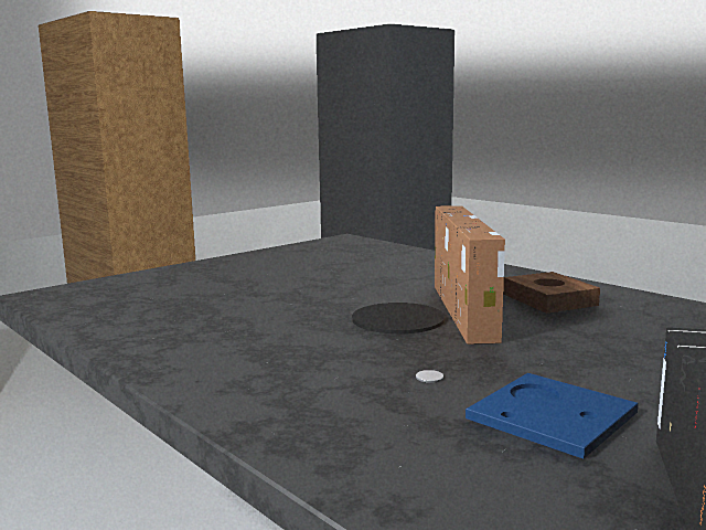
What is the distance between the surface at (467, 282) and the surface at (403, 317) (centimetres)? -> 11 cm
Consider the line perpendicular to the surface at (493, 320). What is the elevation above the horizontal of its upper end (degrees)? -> 0 degrees
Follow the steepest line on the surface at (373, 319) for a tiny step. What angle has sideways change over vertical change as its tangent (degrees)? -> 90 degrees
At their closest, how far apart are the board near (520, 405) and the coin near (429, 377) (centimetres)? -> 6 cm
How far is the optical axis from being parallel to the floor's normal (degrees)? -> 77 degrees
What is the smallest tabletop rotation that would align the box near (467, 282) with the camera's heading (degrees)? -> 2 degrees
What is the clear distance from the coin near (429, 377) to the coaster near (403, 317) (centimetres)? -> 11 cm
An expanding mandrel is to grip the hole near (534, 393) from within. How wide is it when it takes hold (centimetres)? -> 4 cm
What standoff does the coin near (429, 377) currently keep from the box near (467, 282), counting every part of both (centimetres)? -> 8 cm
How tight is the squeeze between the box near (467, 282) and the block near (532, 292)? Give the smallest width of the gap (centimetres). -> 5 cm
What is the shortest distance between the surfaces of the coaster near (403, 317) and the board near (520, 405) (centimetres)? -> 16 cm
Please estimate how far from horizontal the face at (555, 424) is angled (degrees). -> 0 degrees
